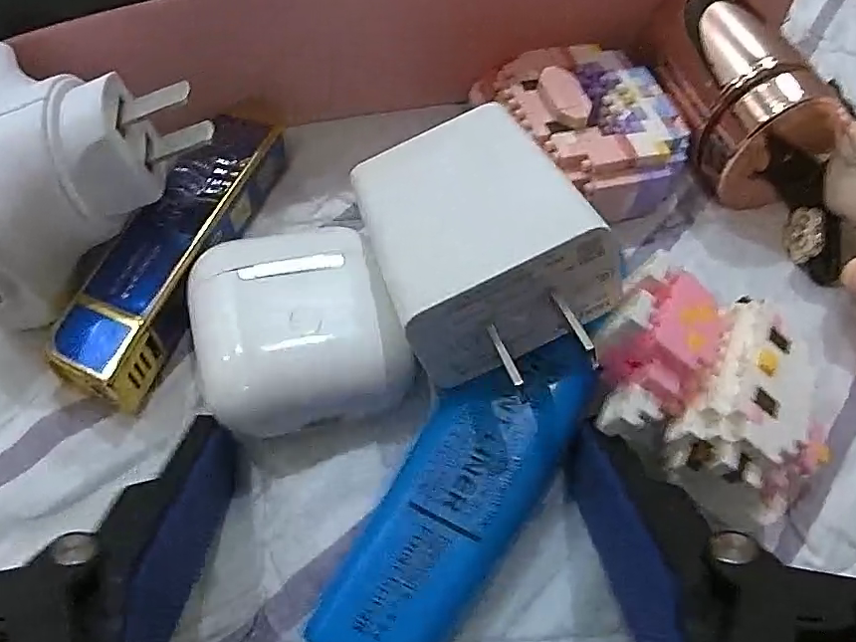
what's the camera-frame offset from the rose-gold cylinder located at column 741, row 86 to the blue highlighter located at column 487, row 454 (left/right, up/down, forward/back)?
left 2.9 inches, then down 3.1 inches, then back 1.3 inches

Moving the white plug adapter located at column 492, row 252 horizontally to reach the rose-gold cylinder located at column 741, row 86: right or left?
right

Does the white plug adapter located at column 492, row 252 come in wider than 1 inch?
yes

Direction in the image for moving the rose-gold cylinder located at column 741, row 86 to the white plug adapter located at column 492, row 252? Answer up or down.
down

